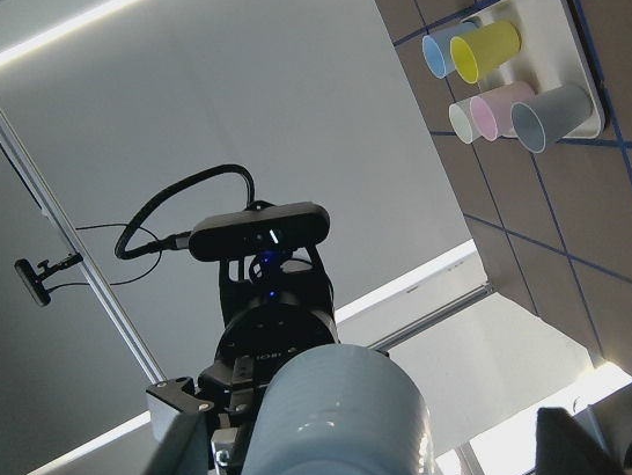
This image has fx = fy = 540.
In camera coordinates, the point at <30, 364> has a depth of 2.3 m.
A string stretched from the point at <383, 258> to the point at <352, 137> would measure 0.6 m.
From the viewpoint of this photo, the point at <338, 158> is 2.3 m away.
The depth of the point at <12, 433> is 2.4 m.
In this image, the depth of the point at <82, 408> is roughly 2.4 m.
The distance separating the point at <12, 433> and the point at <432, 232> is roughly 2.0 m.
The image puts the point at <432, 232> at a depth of 2.4 m.
